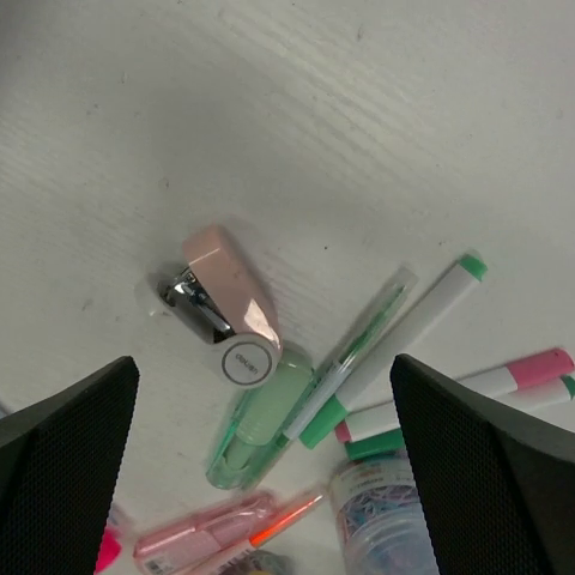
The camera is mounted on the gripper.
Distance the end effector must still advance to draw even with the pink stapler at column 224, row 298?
around 3.7 centimetres
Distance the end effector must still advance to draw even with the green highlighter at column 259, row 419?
around 1.7 centimetres
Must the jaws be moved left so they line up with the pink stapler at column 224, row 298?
yes
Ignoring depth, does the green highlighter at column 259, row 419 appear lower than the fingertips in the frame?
yes
